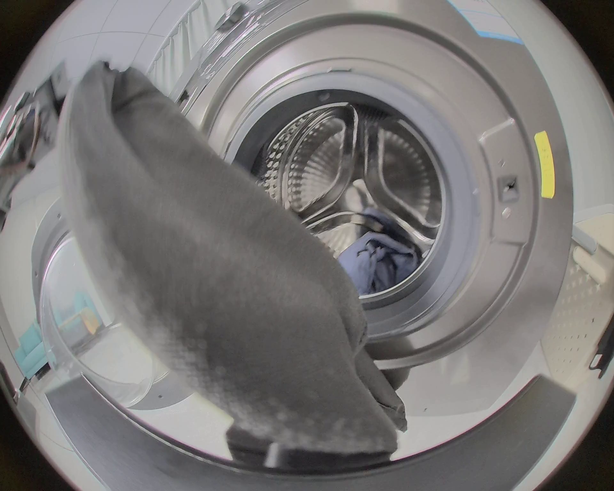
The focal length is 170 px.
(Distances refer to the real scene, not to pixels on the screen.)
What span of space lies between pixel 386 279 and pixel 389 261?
0.125 feet

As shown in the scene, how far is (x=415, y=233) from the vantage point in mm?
384

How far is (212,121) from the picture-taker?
0.630ft

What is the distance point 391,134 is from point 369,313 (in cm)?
40.0

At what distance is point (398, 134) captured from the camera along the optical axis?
32.3 centimetres

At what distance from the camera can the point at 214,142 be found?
207mm

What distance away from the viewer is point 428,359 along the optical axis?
0.163m

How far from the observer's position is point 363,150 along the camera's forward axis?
0.366 m

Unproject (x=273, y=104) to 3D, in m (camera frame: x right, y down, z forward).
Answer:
(-0.036, -0.149, 0.143)

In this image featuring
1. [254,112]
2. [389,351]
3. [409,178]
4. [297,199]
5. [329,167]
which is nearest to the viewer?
[254,112]

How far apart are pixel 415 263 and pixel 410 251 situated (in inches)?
1.14

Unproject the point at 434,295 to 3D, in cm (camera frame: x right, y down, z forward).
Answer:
(12.9, 5.2, 14.1)

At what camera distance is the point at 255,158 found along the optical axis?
0.748 ft

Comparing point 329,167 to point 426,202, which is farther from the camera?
point 329,167

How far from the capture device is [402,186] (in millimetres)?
361

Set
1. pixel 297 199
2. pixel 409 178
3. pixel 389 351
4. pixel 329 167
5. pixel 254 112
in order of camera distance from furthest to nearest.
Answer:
pixel 297 199 → pixel 329 167 → pixel 409 178 → pixel 389 351 → pixel 254 112

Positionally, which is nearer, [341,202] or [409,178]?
[409,178]

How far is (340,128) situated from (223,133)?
1.049 feet

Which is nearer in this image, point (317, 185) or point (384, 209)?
point (384, 209)

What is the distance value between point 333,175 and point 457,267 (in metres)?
0.375

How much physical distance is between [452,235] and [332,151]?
15.13 inches

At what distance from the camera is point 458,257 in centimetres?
11.9

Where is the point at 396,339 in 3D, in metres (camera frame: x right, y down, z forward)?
(0.113, 0.122, 0.179)
